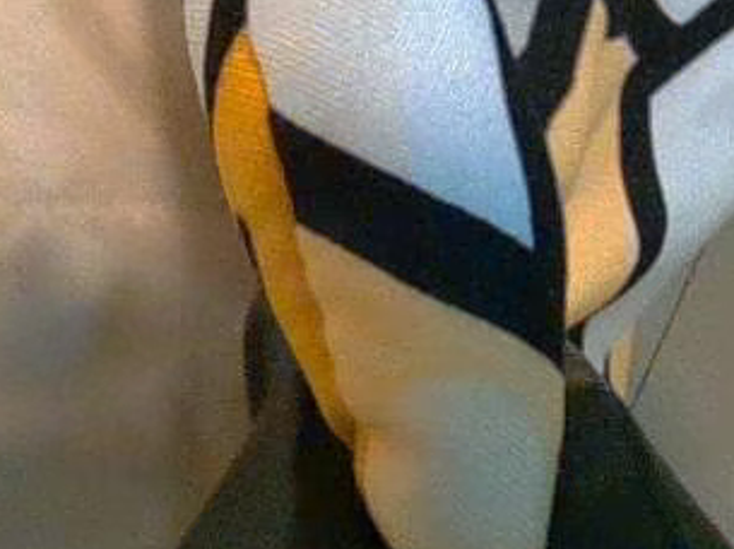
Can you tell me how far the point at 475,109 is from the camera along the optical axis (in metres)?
0.062

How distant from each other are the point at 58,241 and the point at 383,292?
0.141 ft

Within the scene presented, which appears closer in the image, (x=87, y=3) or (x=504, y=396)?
(x=504, y=396)

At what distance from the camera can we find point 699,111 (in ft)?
0.409

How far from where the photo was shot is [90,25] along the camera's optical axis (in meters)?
0.094

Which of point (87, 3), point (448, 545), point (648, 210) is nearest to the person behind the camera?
point (448, 545)

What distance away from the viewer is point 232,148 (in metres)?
0.071

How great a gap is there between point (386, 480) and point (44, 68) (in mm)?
55

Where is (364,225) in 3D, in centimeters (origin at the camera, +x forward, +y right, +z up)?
(6.1, 0.0, 0.3)

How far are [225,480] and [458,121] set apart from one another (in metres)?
0.032

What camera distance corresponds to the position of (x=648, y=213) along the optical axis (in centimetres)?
12.0

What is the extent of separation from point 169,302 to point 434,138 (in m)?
0.044

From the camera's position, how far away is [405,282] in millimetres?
61

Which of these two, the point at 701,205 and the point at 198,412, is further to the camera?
the point at 701,205

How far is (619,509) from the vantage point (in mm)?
63

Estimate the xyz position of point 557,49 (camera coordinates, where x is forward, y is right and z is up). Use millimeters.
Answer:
(101, 19, 23)

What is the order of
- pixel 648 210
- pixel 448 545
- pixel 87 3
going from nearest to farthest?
pixel 448 545 < pixel 87 3 < pixel 648 210

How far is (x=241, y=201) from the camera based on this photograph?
0.072 m

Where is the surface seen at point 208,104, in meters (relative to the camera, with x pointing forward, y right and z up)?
(0.074, -0.012, 0.013)

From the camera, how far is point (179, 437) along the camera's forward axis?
96 mm

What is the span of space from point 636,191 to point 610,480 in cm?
6.0

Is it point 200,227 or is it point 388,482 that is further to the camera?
point 200,227

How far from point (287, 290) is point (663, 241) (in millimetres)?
68
